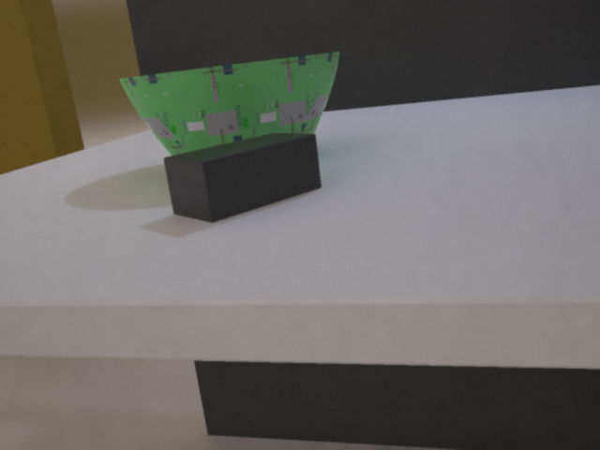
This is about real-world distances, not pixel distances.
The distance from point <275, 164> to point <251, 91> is 3.9 inches.
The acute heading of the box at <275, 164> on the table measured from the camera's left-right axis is 42 deg.
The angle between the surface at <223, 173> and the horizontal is 90 deg.
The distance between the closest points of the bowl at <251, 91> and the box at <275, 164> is 1.4 inches.
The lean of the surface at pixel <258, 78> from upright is 17 deg.
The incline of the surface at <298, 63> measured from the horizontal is 76 deg.
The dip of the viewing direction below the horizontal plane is 16 deg.
